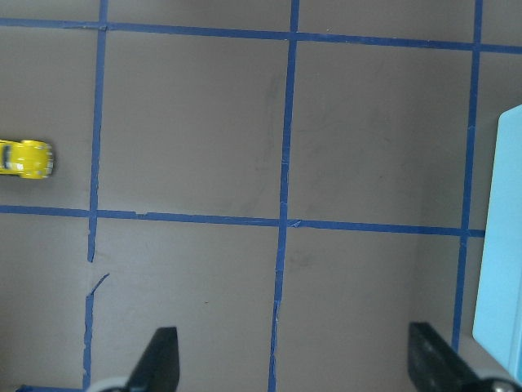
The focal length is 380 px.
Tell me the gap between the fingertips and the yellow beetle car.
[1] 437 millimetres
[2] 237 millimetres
1
